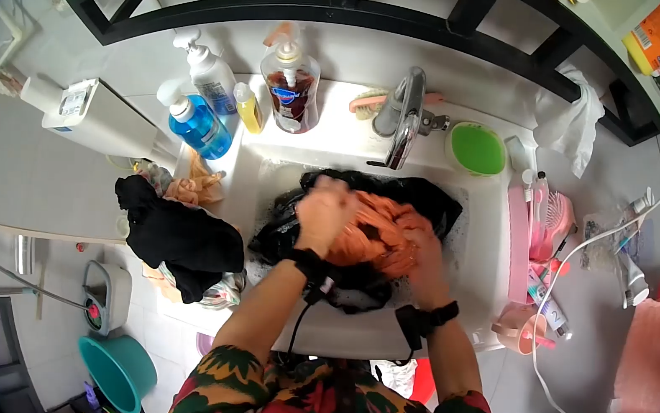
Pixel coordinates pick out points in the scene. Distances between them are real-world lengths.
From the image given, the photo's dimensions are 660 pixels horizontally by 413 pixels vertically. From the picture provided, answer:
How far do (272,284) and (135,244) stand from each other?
8.29 inches

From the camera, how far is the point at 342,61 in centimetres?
39.6

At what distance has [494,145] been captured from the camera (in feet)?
1.459

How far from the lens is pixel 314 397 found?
0.229m

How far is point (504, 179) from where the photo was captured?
0.458 m

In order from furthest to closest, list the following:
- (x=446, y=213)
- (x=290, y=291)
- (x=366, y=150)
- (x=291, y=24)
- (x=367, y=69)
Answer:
(x=446, y=213) → (x=366, y=150) → (x=367, y=69) → (x=290, y=291) → (x=291, y=24)

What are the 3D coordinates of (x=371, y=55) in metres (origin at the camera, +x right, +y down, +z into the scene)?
(0.071, -0.258, 0.381)

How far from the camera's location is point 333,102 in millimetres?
457

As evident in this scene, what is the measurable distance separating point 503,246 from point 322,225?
1.241ft

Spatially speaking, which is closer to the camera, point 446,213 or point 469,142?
point 469,142

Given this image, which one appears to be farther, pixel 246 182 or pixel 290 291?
pixel 246 182

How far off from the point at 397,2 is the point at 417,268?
38.8cm

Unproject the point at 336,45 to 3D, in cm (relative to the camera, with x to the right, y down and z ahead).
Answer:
(0.9, -26.1, 35.8)

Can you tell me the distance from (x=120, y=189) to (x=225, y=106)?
0.823ft

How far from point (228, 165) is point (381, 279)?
0.374 m

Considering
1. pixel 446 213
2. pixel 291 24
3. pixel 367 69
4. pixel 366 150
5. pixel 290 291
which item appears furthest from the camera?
pixel 446 213

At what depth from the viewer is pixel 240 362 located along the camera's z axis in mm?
225

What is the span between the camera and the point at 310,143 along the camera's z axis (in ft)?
1.548

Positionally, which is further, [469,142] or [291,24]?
[469,142]

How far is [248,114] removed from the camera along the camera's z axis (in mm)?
391

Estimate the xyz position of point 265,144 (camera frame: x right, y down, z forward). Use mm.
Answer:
(-122, -117, 467)

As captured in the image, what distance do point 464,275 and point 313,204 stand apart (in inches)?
14.84

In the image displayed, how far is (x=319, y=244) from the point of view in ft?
1.260
